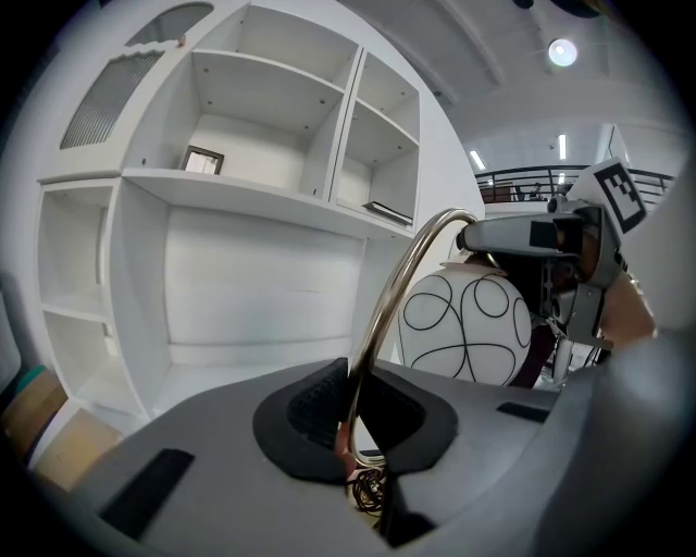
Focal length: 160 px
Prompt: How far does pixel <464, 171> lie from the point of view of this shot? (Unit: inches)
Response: About 45.8 inches.

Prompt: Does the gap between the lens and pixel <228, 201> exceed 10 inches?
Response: Yep.

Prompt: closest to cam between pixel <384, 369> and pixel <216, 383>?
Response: Pixel <384, 369>.

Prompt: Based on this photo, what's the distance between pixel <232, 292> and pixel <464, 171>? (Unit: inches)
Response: About 75.1 inches.

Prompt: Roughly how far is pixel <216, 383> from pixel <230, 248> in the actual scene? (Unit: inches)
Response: About 18.3 inches.

